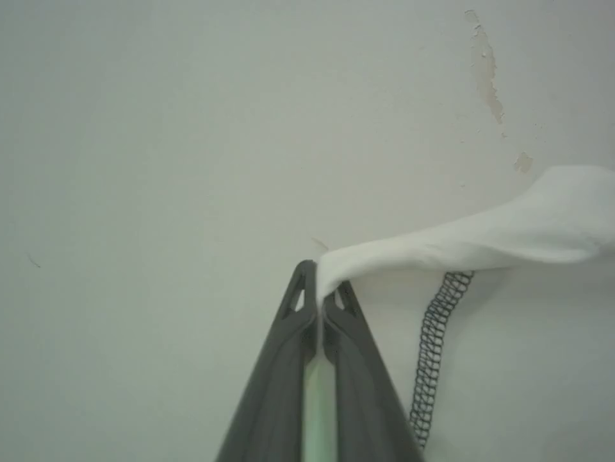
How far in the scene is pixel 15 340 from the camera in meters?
0.24

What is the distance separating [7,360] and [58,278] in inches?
5.25

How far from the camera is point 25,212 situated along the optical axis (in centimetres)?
18.0

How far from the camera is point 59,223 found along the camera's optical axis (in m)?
0.18

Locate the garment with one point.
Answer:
[562, 224]

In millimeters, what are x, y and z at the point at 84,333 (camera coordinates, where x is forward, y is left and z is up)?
(182, 124, -57)

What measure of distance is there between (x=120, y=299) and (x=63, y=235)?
50 mm

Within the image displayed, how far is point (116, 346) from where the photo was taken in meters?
0.17

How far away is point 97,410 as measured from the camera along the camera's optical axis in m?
0.18

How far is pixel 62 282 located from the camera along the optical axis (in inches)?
7.10

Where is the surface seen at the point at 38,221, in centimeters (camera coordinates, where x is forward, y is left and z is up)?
(18.0, 15.0, 0.6)

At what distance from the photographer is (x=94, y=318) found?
17.8 centimetres

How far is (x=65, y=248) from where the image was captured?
178mm

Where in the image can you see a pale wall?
(114, 160)
